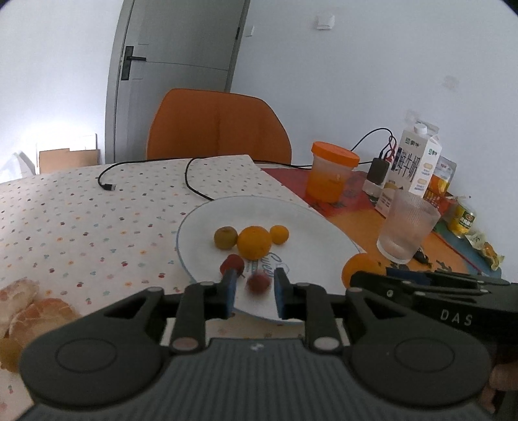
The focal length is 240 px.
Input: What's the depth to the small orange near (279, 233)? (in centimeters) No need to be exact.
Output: 30 cm
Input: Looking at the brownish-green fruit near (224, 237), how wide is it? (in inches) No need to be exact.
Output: 1 in
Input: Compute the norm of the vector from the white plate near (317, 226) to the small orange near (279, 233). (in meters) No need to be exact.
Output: 0.06 m
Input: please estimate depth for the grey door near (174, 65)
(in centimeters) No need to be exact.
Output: 131 cm
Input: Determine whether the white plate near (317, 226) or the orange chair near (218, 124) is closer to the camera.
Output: The white plate
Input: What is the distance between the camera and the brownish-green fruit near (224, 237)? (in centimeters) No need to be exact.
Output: 27 cm
